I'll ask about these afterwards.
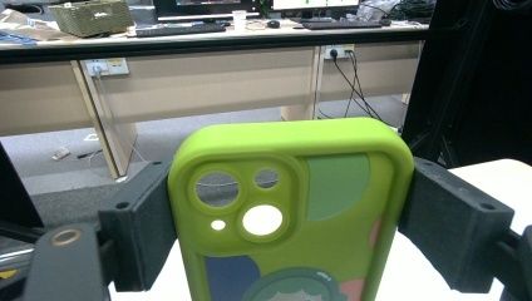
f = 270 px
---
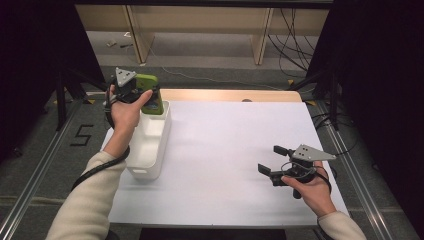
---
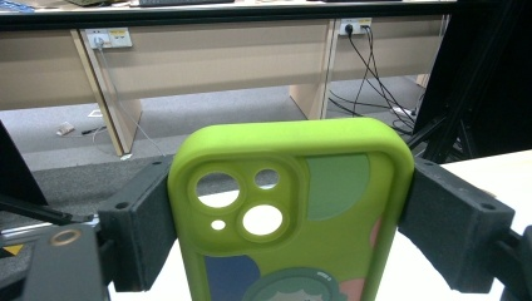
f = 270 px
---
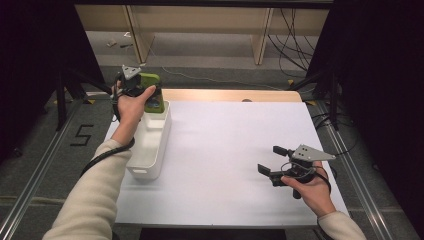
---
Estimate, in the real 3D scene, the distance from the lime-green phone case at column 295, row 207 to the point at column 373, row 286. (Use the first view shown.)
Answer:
The distance is about 0.05 m.
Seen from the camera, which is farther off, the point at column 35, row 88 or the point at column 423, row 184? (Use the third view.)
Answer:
That would be the point at column 35, row 88.
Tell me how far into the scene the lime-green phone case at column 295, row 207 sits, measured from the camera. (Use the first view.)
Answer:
It's roughly 0.09 m from the lens.
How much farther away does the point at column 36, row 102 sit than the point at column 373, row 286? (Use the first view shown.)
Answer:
It's 1.17 m farther away.
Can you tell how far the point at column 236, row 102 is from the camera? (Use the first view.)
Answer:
About 1.57 m.
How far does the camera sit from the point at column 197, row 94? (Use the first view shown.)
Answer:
Looks like 1.49 m.
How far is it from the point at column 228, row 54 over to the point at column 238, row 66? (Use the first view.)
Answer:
approx 0.08 m
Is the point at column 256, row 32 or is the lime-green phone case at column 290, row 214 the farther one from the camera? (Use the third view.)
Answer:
The point at column 256, row 32 is more distant.
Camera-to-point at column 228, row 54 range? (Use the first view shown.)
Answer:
Around 1.42 m.
